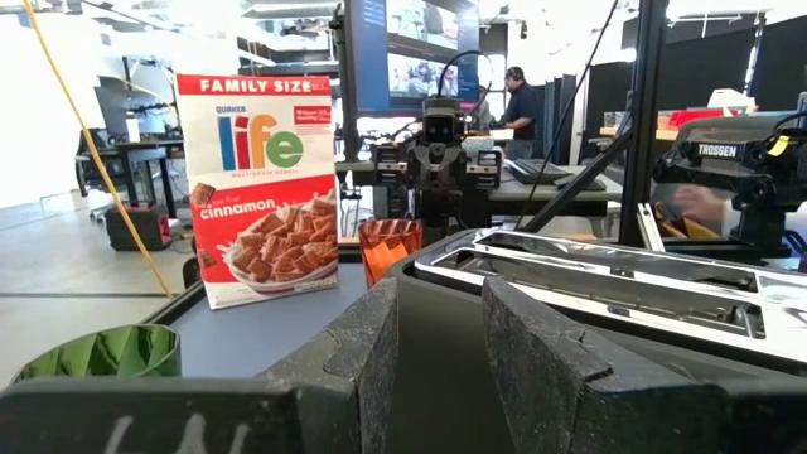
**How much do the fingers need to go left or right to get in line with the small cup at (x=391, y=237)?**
Estimate: 32 millimeters to the left.

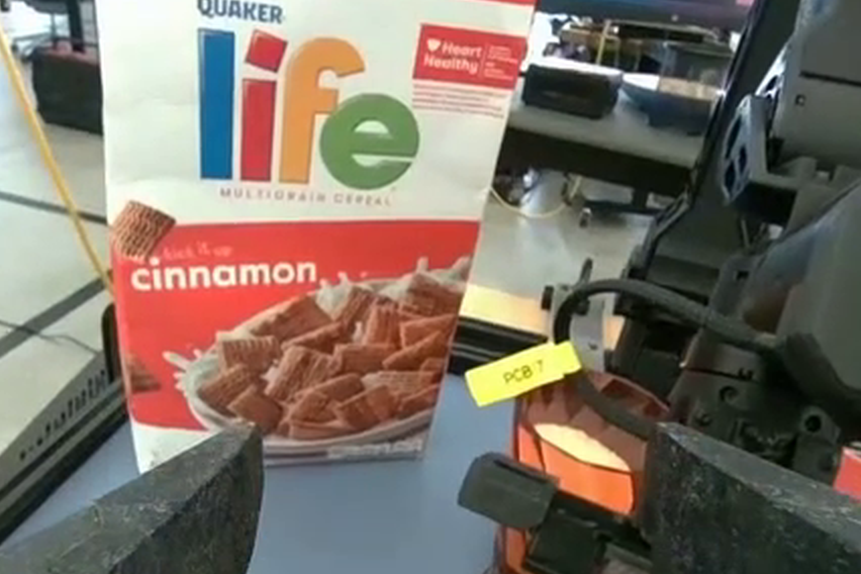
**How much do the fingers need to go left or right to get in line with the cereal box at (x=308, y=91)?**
Estimate: 54 millimeters to the left.

